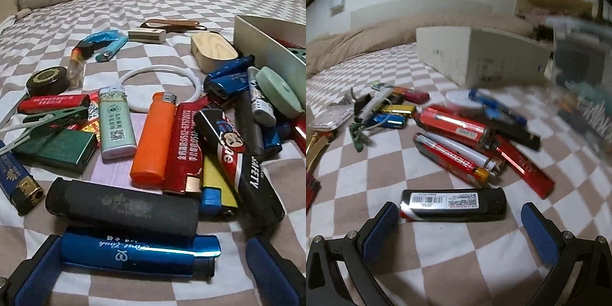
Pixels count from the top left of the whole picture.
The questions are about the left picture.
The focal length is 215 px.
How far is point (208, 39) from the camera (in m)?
0.22
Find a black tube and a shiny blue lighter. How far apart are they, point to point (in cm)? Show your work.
Black tube: at (121, 207), depth ~ 9.4 cm
Shiny blue lighter: at (139, 256), depth ~ 9.1 cm
Gap in the image plane ~ 2.3 cm
Depth gap = 9.4 - 9.1 = 0.3 cm
Total distance = sqrt(gap in the image plane**2 + depth gap**2) = sqrt(2.3**2 + 0.3**2) = 2.3 cm
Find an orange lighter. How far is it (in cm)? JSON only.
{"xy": [153, 143], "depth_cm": 12.6}
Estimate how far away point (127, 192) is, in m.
0.10
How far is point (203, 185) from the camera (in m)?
0.11
